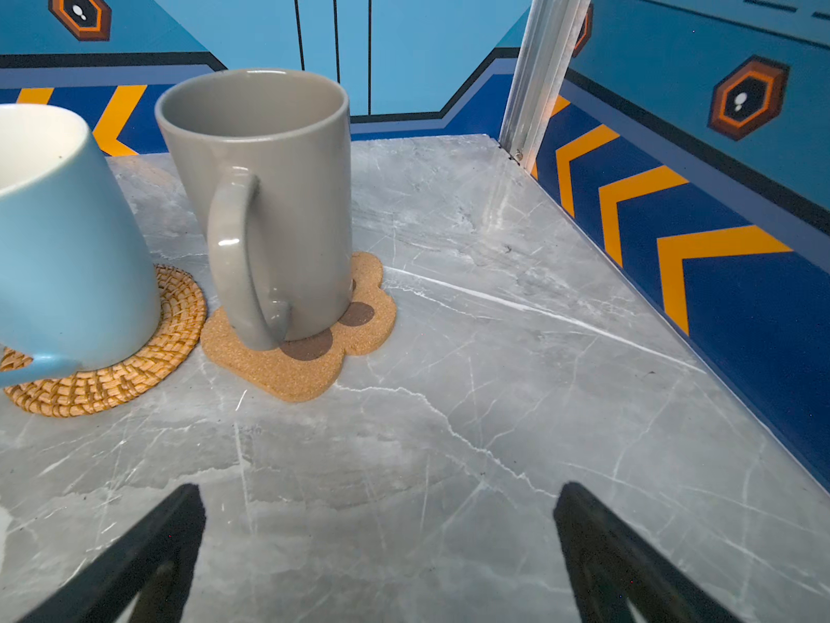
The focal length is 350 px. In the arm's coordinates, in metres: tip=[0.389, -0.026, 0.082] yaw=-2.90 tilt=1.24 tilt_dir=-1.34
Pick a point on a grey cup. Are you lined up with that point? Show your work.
Grey cup: at (284, 243)
Spot straight below the gripper: (374, 559)
Offset right in the image ~ -0.044 m
Offset up in the image ~ 0.098 m
Image right, in the arm's axes = (cos(yaw), sin(yaw)) = (cos(-2.90), sin(-2.90)) = (-0.971, -0.239)
Image up, in the arm's axes = (-sin(yaw), cos(yaw)) = (0.239, -0.971)
Move = offset right * image right + offset up * image up = -0.044 * (-0.971, -0.239) + 0.098 * (0.239, -0.971) = (0.066, -0.085) m
Target = tip + move = (0.389, -0.026) + (0.066, -0.085) = (0.455, -0.111) m
Distance to move = sqrt(0.066**2 + (-0.085)**2) = 0.108 m
Lined up (within 0.02 m)? 0.108 >= 0.02, so no
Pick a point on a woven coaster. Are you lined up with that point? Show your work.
Woven coaster: at (90, 392)
Spot straight below the gripper: (374, 559)
Offset right in the image ~ -0.152 m
Offset up in the image ~ 0.069 m
Image right, in the arm's axes = (cos(yaw), sin(yaw)) = (cos(-2.90), sin(-2.90)) = (-0.971, -0.239)
Image up, in the arm's axes = (-sin(yaw), cos(yaw)) = (0.239, -0.971)
Move = offset right * image right + offset up * image up = -0.152 * (-0.971, -0.239) + 0.069 * (0.239, -0.971) = (0.164, -0.031) m
Target = tip + move = (0.389, -0.026) + (0.164, -0.031) = (0.553, -0.057) m
Distance to move = sqrt(0.164**2 + (-0.031)**2) = 0.167 m
Lined up (within 0.02 m)? 0.167 >= 0.02, so no
